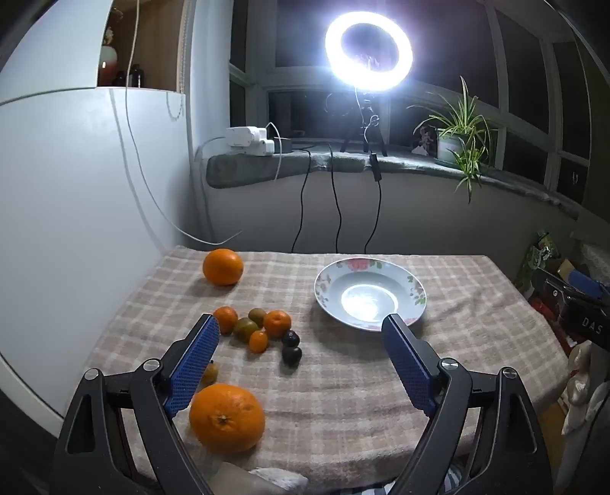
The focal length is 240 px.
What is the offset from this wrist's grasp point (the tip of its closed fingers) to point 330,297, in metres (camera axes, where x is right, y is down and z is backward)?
(0.045, 0.034, -0.224)

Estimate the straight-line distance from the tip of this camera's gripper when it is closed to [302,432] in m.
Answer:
0.157

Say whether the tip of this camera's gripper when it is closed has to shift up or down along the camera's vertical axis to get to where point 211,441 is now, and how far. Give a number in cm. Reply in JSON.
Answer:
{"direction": "down", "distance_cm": 12.3}

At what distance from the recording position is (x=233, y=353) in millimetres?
278

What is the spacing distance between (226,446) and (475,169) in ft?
2.130

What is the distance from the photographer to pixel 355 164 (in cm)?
54.1

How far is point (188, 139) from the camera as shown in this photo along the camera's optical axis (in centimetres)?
53.7

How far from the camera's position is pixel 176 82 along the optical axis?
1.422 feet

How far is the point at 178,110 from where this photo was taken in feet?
1.511

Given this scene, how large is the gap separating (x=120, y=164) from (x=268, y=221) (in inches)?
16.13

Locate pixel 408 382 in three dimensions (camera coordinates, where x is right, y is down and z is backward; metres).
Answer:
(0.042, 0.051, -0.074)

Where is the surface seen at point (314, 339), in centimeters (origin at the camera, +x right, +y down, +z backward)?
(1.9, 11.8, -30.5)

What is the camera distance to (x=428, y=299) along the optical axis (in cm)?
36.6

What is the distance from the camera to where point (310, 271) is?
451mm

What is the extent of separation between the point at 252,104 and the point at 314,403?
134.7 centimetres

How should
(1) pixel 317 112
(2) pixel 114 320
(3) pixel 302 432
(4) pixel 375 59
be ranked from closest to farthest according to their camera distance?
(3) pixel 302 432 → (2) pixel 114 320 → (4) pixel 375 59 → (1) pixel 317 112

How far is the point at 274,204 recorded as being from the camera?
609mm

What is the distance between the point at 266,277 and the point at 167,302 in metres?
0.190

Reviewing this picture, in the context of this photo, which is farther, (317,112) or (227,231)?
(317,112)

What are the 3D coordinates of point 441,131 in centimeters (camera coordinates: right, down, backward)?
(42.5, -36.9, -54.6)

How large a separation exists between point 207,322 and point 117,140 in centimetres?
41.8

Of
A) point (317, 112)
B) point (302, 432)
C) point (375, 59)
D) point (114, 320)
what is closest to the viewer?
point (302, 432)

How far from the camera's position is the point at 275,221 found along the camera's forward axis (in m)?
0.630

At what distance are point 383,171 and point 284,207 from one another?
0.275m

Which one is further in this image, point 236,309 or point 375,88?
point 375,88

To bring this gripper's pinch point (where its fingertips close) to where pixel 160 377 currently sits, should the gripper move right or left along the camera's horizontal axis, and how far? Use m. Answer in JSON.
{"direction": "left", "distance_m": 0.048}

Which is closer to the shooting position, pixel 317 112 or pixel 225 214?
pixel 225 214
